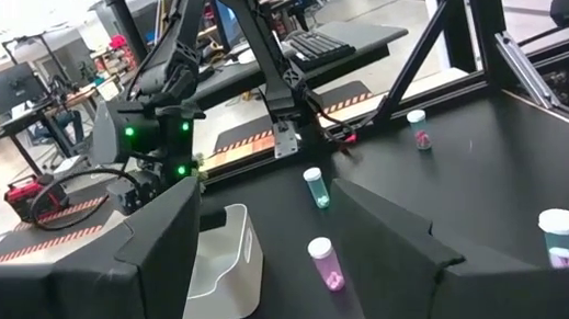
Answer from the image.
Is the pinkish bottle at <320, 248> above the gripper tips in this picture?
no
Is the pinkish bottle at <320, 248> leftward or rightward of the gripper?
right
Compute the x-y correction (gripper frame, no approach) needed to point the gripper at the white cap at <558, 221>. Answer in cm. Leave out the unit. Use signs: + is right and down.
[27.0, 12.3]
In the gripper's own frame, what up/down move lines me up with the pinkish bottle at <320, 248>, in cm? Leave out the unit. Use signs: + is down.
20.7
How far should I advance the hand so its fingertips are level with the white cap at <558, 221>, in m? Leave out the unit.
0.163
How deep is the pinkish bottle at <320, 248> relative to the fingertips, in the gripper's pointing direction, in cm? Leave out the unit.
23.7
